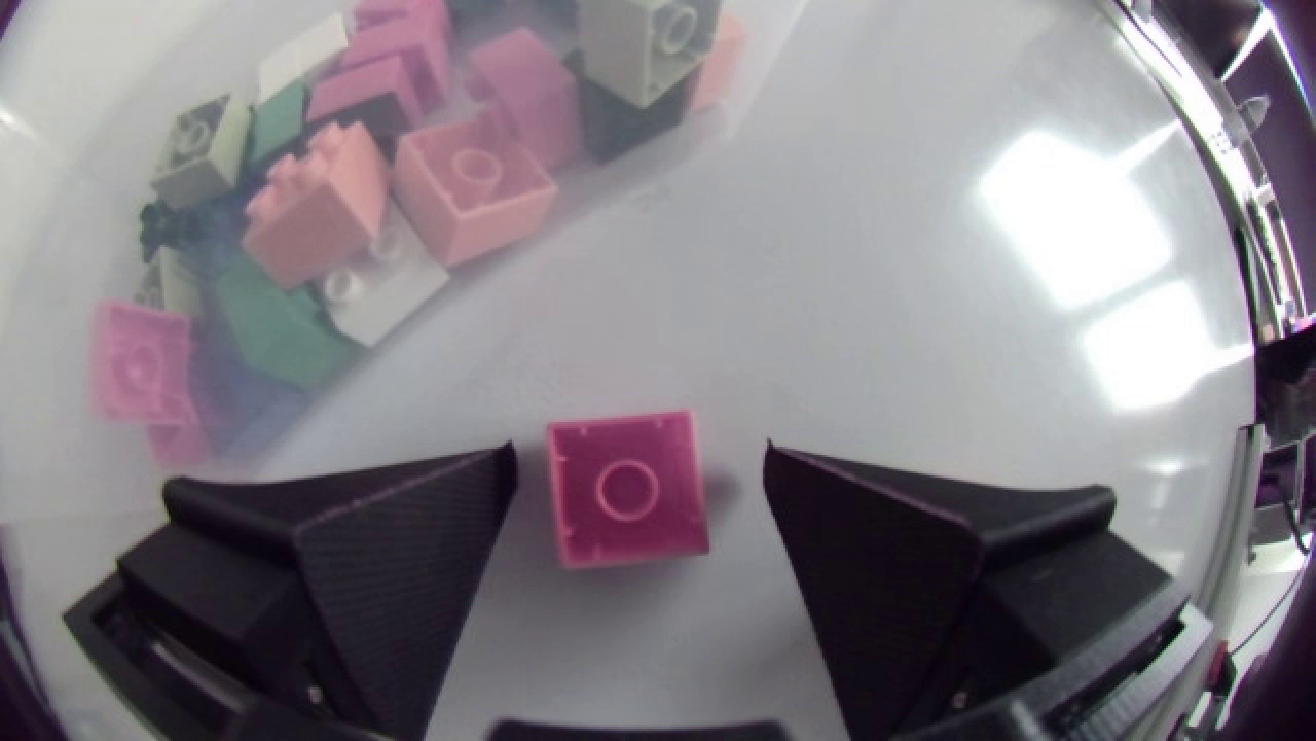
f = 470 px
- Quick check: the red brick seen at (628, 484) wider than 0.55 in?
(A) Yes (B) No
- A
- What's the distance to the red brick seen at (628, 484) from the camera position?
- 4 in.
